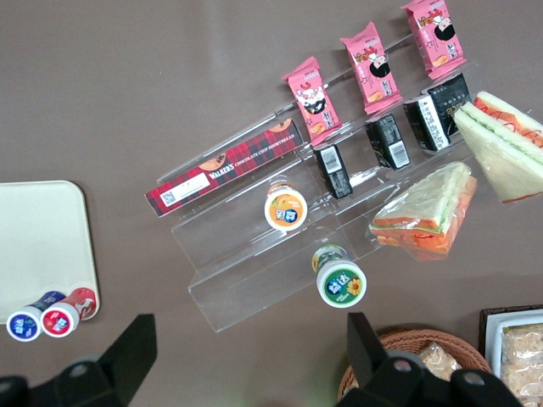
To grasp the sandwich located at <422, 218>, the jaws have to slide right.
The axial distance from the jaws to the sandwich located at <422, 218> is 19.0 centimeters.
